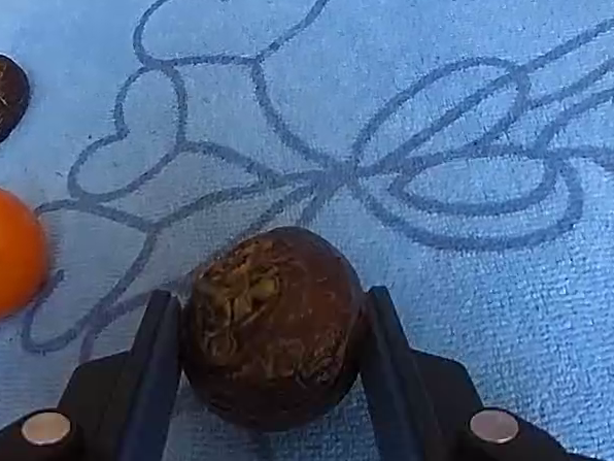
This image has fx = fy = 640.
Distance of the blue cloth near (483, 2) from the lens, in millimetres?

The depth of the blue cloth near (483, 2) is 193 millimetres.

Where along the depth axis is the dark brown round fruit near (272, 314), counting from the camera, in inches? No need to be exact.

The dark brown round fruit near (272, 314) is at a depth of 4 inches.

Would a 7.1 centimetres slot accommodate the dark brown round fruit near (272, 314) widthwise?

Yes

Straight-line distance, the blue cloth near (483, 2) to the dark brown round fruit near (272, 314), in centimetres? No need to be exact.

Taking depth into account, the blue cloth near (483, 2) and the dark brown round fruit near (272, 314) are 13 centimetres apart.

